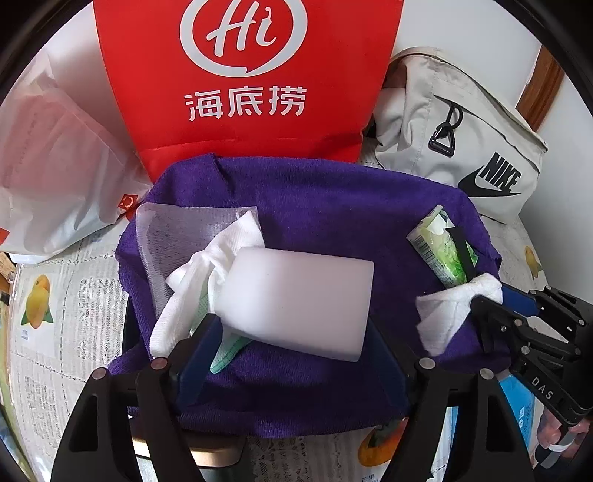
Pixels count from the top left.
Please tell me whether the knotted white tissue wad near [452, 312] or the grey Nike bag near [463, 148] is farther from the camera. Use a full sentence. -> When the knotted white tissue wad near [452, 312] and the grey Nike bag near [463, 148] are compared by camera distance, the farther is the grey Nike bag.
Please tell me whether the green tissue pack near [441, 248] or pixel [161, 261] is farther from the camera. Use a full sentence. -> When the green tissue pack near [441, 248] and pixel [161, 261] are compared by camera distance, the farther is the green tissue pack near [441, 248].
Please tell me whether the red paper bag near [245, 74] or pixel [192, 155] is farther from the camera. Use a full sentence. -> When the red paper bag near [245, 74] and pixel [192, 155] are compared by camera distance, the farther is pixel [192, 155].
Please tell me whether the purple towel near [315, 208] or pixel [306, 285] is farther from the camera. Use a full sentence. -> When the purple towel near [315, 208] and pixel [306, 285] are compared by camera distance, the farther is the purple towel near [315, 208].
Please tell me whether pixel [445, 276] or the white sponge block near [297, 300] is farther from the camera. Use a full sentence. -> When pixel [445, 276] and the white sponge block near [297, 300] are compared by camera distance, the farther is pixel [445, 276].
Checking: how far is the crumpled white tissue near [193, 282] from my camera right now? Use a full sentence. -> The crumpled white tissue near [193, 282] appears at a camera distance of 11.7 cm.
